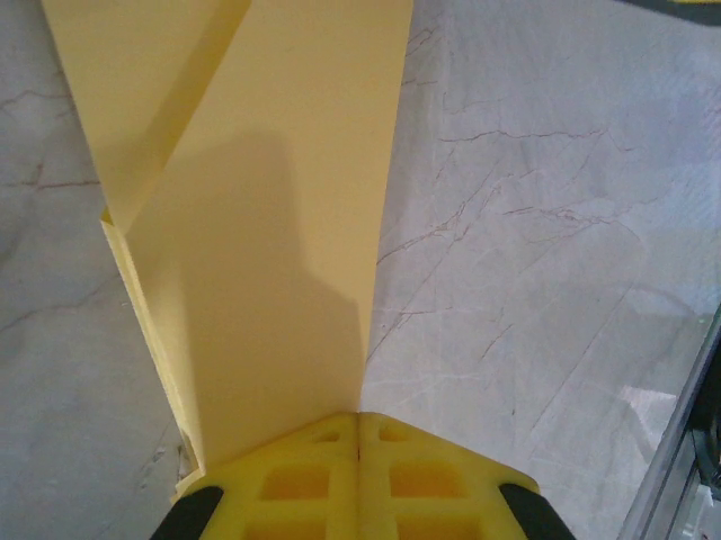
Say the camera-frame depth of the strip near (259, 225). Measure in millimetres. 83 millimetres
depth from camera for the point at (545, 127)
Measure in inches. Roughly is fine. 6 inches
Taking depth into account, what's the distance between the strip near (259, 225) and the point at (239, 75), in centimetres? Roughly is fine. 3 centimetres
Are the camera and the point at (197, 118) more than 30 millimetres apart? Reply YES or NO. YES
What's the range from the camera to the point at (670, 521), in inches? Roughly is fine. 9 inches
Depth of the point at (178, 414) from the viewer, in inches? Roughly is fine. 3 inches
